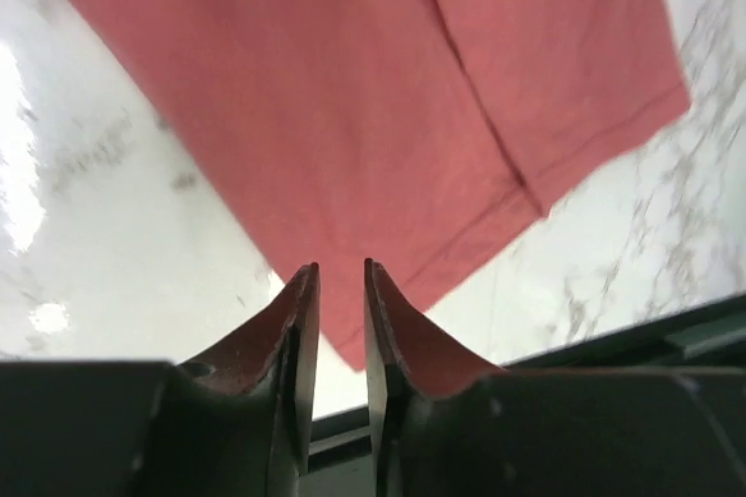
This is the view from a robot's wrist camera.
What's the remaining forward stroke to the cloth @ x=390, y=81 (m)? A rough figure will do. 0.11
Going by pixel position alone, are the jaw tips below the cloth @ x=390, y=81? yes
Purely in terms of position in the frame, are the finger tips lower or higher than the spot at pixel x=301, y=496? higher
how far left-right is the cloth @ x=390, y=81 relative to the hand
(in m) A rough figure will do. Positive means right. 0.02
